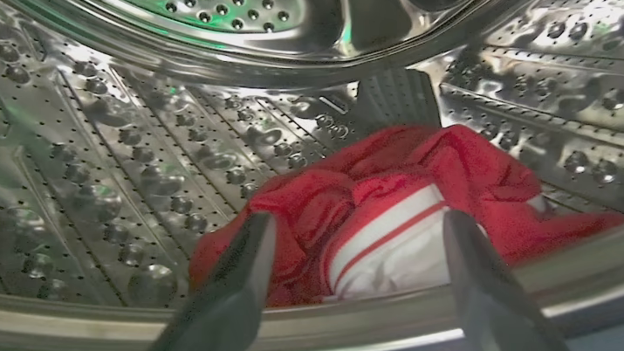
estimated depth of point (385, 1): 37 cm.
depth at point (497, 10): 35 cm.
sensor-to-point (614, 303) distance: 12 cm.
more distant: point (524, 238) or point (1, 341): Point (524, 238).
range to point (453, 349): 14 cm.
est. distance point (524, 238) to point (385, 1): 26 cm.
